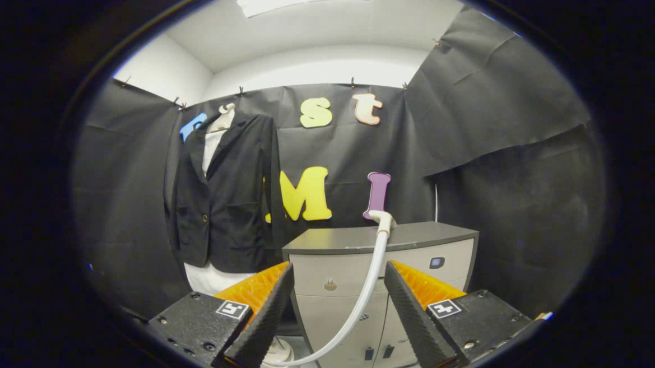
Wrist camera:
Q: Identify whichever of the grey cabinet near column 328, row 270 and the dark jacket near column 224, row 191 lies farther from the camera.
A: the dark jacket
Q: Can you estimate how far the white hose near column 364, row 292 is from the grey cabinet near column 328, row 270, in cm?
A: 12.7 centimetres
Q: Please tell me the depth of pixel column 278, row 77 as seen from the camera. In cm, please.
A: 112.7 centimetres
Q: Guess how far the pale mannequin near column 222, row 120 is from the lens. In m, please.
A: 0.591 metres
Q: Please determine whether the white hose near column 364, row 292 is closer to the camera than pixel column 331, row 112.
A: yes
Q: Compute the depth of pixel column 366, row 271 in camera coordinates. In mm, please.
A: 383 millimetres
